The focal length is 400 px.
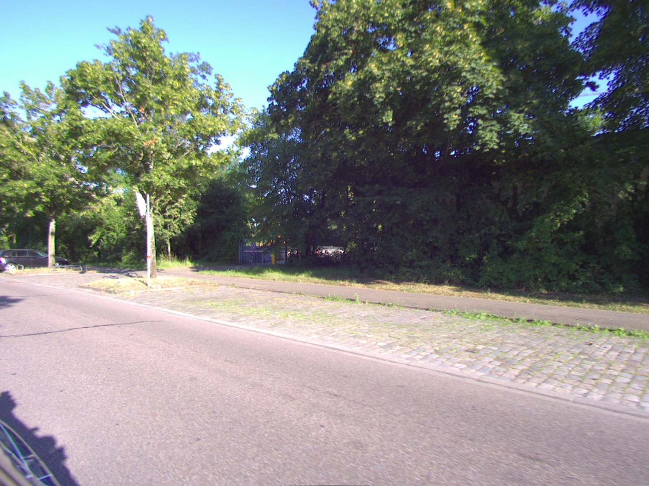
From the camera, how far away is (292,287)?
612 inches

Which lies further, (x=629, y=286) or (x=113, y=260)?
(x=113, y=260)

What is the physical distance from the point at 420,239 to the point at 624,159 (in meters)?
6.70

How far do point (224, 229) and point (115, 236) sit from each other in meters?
9.02

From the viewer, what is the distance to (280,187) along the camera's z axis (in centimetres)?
2236

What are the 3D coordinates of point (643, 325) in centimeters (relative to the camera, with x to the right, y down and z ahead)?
(624, 158, 780)

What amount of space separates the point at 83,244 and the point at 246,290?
1181 inches

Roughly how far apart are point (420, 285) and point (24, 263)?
2571 cm

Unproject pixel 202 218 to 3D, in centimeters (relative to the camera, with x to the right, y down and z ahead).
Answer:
(-1004, -201, 3363)

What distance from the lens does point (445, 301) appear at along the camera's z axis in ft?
37.0

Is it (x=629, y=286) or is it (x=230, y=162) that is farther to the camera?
(x=230, y=162)

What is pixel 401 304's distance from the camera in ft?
35.9

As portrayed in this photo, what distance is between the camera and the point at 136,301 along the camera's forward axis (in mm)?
12436

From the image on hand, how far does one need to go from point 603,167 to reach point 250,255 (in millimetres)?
26853

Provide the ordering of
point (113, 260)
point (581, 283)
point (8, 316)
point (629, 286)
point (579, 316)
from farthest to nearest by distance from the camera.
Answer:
1. point (113, 260)
2. point (581, 283)
3. point (629, 286)
4. point (8, 316)
5. point (579, 316)

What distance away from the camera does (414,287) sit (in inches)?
564

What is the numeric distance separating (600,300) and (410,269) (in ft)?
22.5

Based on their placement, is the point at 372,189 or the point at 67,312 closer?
the point at 67,312

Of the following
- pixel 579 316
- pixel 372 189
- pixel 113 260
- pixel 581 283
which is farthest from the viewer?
pixel 113 260

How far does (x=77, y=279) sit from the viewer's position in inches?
849

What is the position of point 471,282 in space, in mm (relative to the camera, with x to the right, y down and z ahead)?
(4987, 1297, 13608)

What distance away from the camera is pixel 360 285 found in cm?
1547

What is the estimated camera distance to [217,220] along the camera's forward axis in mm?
32048
